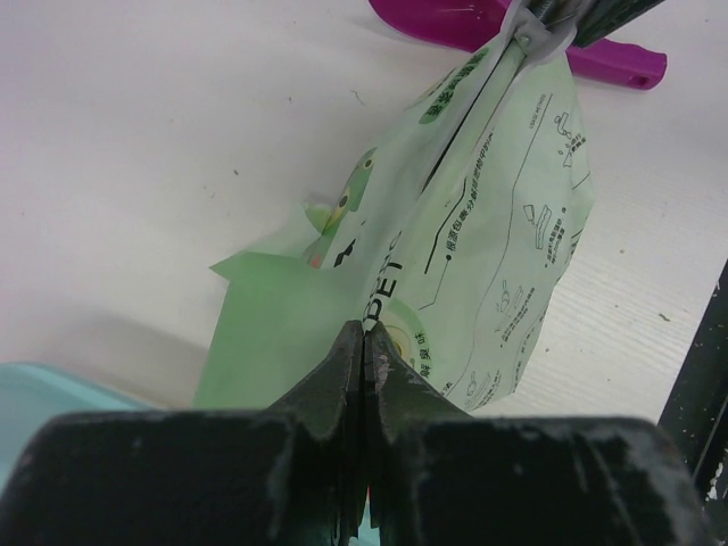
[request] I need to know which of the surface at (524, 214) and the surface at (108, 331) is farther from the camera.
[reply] The surface at (108, 331).
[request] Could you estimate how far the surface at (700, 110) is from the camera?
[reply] Approx. 13.1 inches.
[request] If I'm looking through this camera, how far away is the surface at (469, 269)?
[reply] Approx. 7.3 inches.
